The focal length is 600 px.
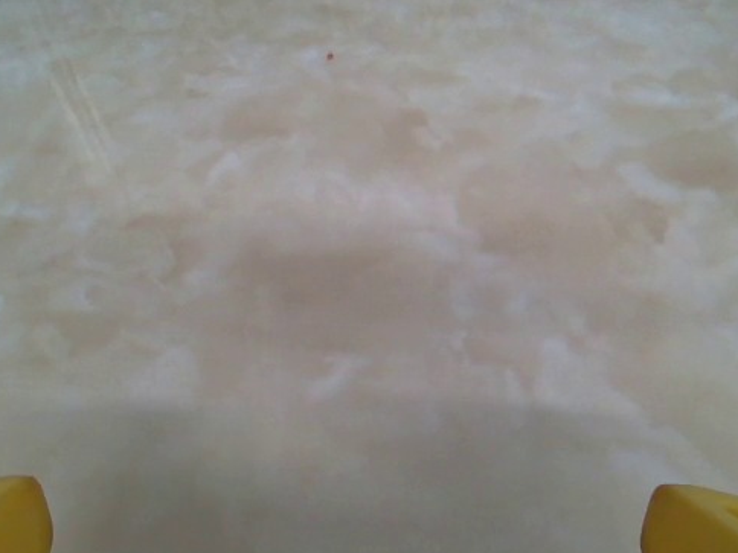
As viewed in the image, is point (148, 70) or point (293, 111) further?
point (148, 70)

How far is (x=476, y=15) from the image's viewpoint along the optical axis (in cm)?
30.6

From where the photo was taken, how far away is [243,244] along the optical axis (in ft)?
0.675

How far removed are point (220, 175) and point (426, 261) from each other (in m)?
0.089

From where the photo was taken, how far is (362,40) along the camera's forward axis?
0.293 meters

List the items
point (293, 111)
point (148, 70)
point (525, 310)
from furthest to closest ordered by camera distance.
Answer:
point (148, 70) > point (293, 111) > point (525, 310)

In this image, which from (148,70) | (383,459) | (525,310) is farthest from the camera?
(148,70)

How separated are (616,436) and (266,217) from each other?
13.2 centimetres

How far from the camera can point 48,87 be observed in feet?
0.906

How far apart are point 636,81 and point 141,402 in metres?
0.237

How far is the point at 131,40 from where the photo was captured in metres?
0.302

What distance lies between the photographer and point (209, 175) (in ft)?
0.754

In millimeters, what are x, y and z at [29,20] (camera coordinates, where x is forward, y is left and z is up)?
(321, 186, 140)

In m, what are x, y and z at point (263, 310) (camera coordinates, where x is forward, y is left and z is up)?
(0.187, 0.033, -0.011)

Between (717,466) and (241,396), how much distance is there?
125mm

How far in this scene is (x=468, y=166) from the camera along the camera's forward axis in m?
0.230

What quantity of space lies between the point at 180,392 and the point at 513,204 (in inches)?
5.07

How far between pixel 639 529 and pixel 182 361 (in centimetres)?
12.9

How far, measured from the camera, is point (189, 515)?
14.5cm

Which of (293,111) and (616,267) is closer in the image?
(616,267)

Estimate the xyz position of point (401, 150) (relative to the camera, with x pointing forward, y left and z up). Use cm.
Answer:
(23.7, -1.3, 4.9)

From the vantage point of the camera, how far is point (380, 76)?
272 millimetres

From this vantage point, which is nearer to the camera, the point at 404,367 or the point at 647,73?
the point at 404,367
